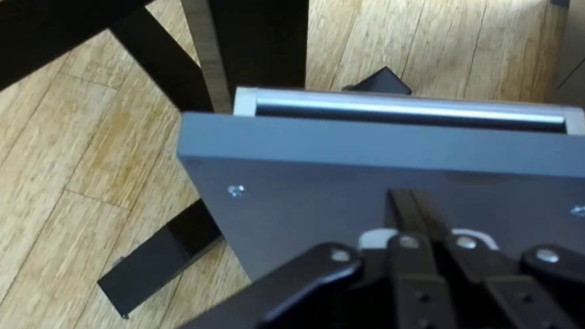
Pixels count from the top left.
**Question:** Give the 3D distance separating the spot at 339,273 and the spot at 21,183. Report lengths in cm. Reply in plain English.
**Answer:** Measured in 3D, the distance from the spot at 339,273 to the spot at 21,183 is 97.5 centimetres.

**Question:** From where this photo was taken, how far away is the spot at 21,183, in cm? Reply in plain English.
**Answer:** From where the picture was taken, the spot at 21,183 is about 94.3 centimetres away.

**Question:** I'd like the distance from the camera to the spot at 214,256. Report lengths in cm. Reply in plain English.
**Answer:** From the lens, the spot at 214,256 is about 89.1 centimetres away.

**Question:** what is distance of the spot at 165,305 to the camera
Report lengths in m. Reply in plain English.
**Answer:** The range from the camera to the spot at 165,305 is 0.861 metres.

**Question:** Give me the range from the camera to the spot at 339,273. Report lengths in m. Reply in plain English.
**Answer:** From where the picture was taken, the spot at 339,273 is about 0.115 metres away.

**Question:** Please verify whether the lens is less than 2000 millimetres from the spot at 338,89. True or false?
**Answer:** true

